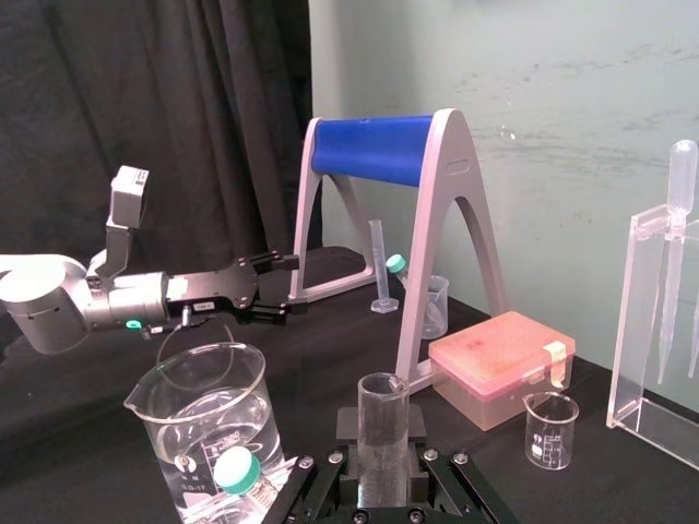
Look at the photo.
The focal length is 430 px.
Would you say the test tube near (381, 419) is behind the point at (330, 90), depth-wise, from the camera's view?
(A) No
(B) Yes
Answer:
A
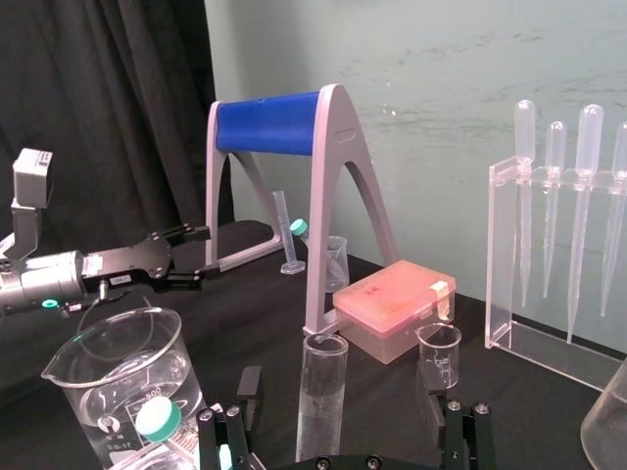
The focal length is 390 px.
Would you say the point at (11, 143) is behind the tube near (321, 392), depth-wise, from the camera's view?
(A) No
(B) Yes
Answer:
B
